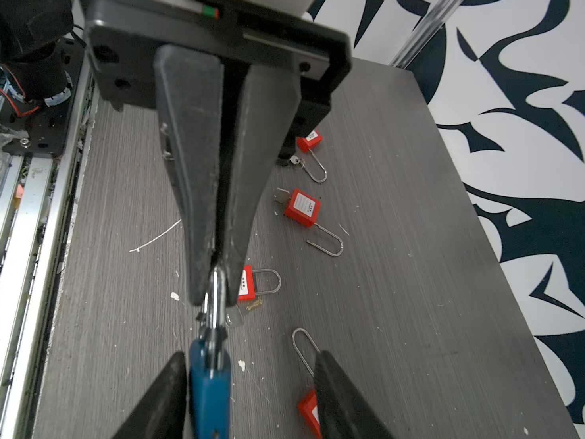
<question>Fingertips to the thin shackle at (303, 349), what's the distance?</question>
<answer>269 millimeters</answer>
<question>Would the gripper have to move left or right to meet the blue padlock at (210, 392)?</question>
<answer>left</answer>
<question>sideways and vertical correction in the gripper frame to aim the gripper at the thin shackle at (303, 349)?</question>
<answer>right by 65 millimeters, down by 205 millimeters</answer>
